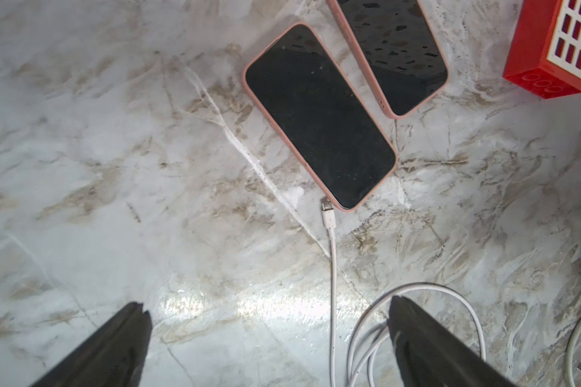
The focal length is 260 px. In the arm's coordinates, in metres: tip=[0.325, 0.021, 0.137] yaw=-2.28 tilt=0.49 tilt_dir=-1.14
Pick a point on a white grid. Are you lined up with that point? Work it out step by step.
White grid: at (564, 60)
Where the gripper would land: (236, 227)
Error right in the picture ≈ 0.302 m
Error up in the picture ≈ 0.139 m
Picture right, in the arm's axes = (cos(yaw), sin(yaw)) = (cos(-2.28), sin(-2.28)) = (-0.651, -0.759)
Picture up, in the arm's axes = (-sin(yaw), cos(yaw)) = (0.759, -0.651)
Move = error right × picture right + error up × picture up = 0.302 × (-0.651, -0.759) + 0.139 × (0.759, -0.651) = (-0.091, -0.320) m
New position = tip + move = (0.325, 0.021) + (-0.091, -0.320) = (0.234, -0.299) m
Length of the move = √((-0.091)² + (-0.320)²) = 0.333 m
Lined up (within 0.02 m)? 0.333 ≥ 0.02, so no
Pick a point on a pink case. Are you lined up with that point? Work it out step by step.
Pink case: at (279, 36)
Where the gripper would land: (236, 227)
Error right in the picture ≈ 0.034 m
Error up in the picture ≈ 0.146 m
Picture right, in the arm's axes = (cos(yaw), sin(yaw)) = (cos(-2.28), sin(-2.28)) = (-0.651, -0.759)
Picture up, in the arm's axes = (-sin(yaw), cos(yaw)) = (0.759, -0.651)
Move = error right × picture right + error up × picture up = 0.034 × (-0.651, -0.759) + 0.146 × (0.759, -0.651) = (0.089, -0.121) m
New position = tip + move = (0.325, 0.021) + (0.089, -0.121) = (0.414, -0.100) m
Length of the move = √(0.089² + (-0.121)²) = 0.150 m
Lined up (within 0.02 m)? 0.150 ≥ 0.02, so no
